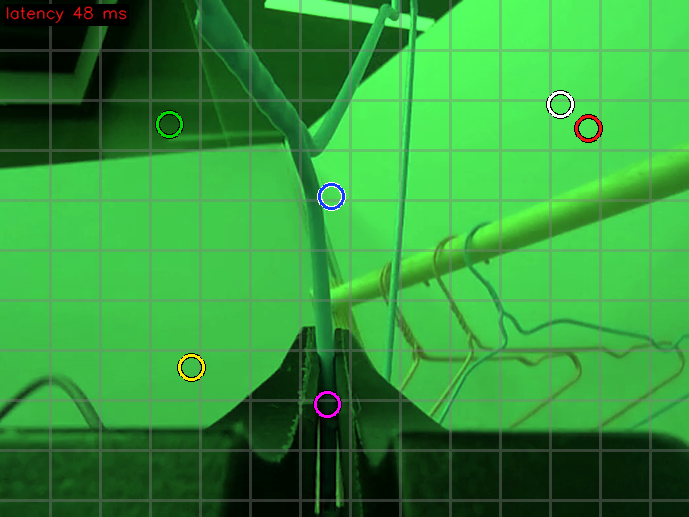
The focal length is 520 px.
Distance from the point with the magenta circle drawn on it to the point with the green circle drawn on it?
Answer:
The point with the green circle drawn on it and the point with the magenta circle drawn on it are 280.0 cm apart.
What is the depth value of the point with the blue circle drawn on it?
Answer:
The camera sees the point with the blue circle drawn on it at a depth of 105.7 cm.
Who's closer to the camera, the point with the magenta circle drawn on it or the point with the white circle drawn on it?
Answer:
The nearer to the camera, of the point with the magenta circle drawn on it and the point with the white circle drawn on it, is the point with the magenta circle drawn on it.
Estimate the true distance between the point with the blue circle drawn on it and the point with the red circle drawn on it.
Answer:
The direct distance between the point with the blue circle drawn on it and the point with the red circle drawn on it works out to 51.9 cm.
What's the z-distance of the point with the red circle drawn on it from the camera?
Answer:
The point with the red circle drawn on it appears at a camera distance of 66.2 cm.
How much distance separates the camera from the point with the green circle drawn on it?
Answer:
The distance between the camera and the point with the green circle drawn on it comes out to 266.8 cm.
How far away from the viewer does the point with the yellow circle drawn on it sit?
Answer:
Along the camera's viewing axis, the point with the yellow circle drawn on it is 89.4 cm out.
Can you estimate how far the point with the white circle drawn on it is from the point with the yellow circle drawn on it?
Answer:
The distance separating the point with the yellow circle drawn on it and the point with the white circle drawn on it is roughly 70.4 cm.
